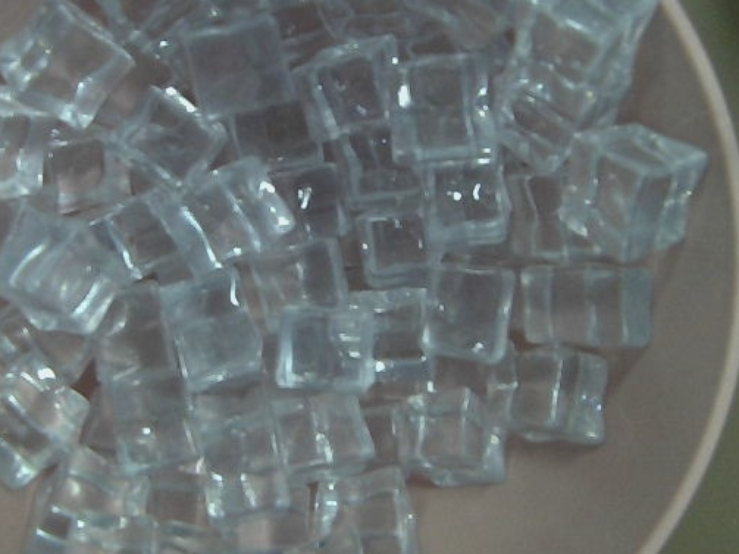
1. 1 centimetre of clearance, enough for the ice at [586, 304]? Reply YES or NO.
NO.
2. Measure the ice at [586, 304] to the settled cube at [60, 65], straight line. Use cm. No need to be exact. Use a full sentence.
The Euclidean distance from the ice at [586, 304] to the settled cube at [60, 65] measures 14 centimetres.
